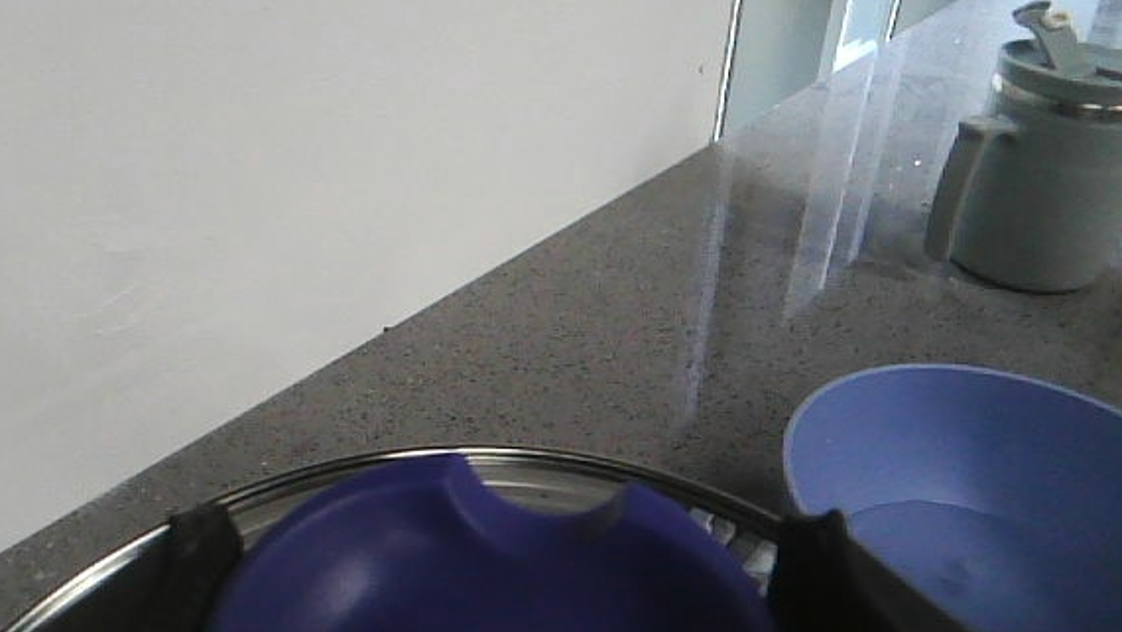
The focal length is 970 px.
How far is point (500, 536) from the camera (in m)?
0.10
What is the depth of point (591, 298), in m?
0.53
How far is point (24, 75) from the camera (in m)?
0.31
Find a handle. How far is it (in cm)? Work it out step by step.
Position in the image: (977, 132)
Edge pixels: (925, 241), (993, 116)
Span in the image = √((993 - 925)² + (241 - 116)²) = 142 px
Real span ≈ 7.7 cm
Depth = focal length · real span / span in the image = 970 · 7.7 / 142 = 52.6 cm
